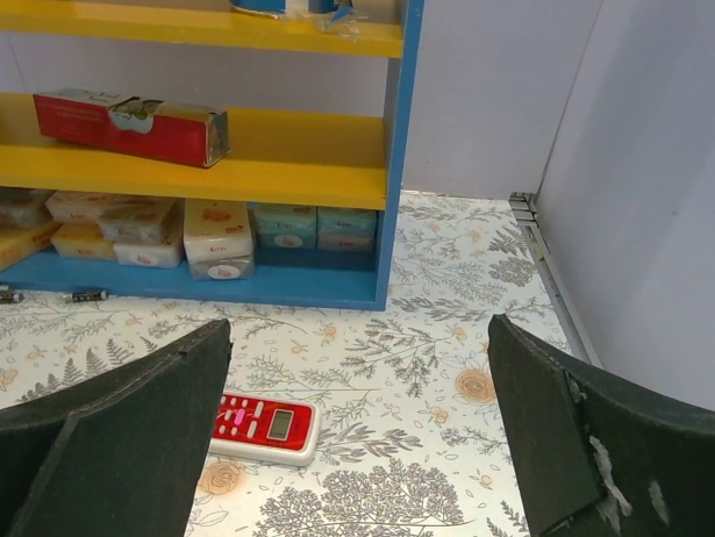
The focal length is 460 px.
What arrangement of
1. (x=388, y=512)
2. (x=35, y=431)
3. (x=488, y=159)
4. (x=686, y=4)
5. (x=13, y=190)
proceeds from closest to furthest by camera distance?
(x=35, y=431), (x=388, y=512), (x=686, y=4), (x=13, y=190), (x=488, y=159)

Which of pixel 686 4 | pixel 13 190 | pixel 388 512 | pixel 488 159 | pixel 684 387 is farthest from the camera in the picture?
pixel 488 159

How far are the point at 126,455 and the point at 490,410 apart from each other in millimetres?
382

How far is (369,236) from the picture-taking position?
552mm

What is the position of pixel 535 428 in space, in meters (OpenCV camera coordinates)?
(0.043, 0.038, 0.108)

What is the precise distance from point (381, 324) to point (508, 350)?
36.7 cm

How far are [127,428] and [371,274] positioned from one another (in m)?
0.46

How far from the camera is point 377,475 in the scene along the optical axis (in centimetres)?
36.4

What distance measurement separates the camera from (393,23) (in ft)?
1.25

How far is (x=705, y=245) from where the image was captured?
373 mm

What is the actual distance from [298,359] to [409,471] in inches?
5.90

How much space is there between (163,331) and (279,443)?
0.612ft

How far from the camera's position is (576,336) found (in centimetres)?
51.6

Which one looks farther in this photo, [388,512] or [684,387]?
[684,387]

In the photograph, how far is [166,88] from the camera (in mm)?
661

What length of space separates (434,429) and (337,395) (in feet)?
0.30

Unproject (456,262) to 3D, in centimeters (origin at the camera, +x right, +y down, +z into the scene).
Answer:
(12.7, -0.8, 58.5)

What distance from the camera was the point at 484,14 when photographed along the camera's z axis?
0.59 meters

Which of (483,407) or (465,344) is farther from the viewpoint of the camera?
(465,344)

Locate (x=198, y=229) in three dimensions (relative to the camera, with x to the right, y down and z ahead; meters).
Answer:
(-0.171, -0.042, 0.492)

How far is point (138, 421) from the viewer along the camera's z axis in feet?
0.29

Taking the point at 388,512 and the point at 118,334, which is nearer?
the point at 388,512

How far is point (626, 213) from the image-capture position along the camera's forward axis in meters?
0.49
